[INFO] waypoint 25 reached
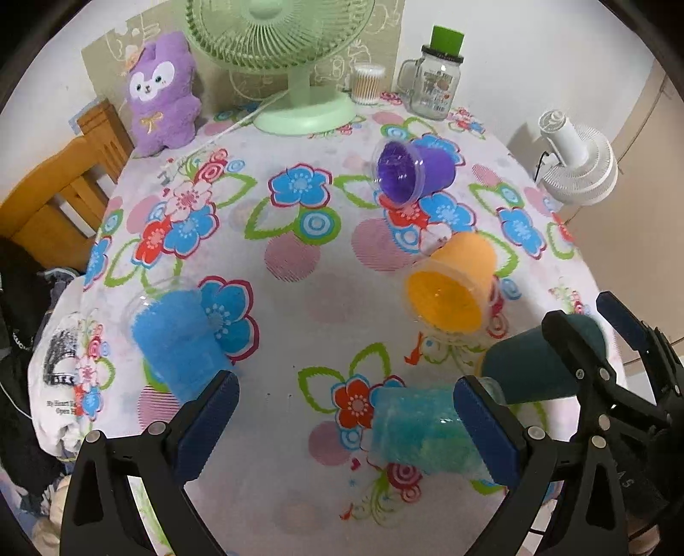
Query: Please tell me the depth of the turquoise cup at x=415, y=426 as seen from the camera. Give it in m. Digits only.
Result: 0.140
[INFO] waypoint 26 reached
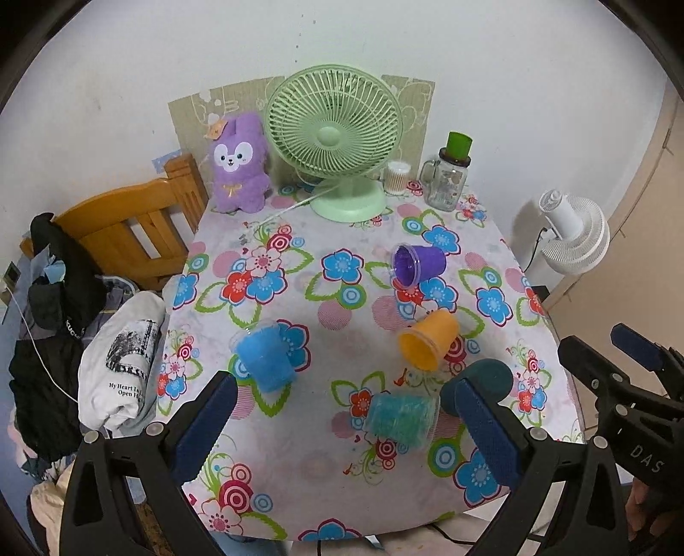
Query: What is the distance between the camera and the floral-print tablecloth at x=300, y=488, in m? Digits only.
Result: 0.272
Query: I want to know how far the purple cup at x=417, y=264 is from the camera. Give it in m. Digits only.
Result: 0.390
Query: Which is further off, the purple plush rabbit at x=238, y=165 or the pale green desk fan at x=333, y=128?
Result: purple plush rabbit
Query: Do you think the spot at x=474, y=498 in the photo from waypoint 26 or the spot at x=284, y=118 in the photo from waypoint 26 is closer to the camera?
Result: spot at x=474, y=498 in the photo from waypoint 26
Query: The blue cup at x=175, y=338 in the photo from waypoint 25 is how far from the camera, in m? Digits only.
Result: 0.153
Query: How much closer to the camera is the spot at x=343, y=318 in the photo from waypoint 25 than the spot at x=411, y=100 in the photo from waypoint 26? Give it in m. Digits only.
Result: 0.236
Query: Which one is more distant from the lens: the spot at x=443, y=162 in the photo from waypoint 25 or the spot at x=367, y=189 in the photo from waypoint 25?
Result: spot at x=367, y=189 in the photo from waypoint 25
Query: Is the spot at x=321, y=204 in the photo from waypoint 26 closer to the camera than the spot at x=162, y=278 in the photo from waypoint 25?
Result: No
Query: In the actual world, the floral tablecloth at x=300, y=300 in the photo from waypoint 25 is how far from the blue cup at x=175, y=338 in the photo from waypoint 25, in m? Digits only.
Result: 0.112
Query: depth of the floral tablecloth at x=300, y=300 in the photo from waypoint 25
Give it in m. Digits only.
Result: 0.230
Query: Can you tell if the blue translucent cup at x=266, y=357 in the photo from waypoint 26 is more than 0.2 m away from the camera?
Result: Yes
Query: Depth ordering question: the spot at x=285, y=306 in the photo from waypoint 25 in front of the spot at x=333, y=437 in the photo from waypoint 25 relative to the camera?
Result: No
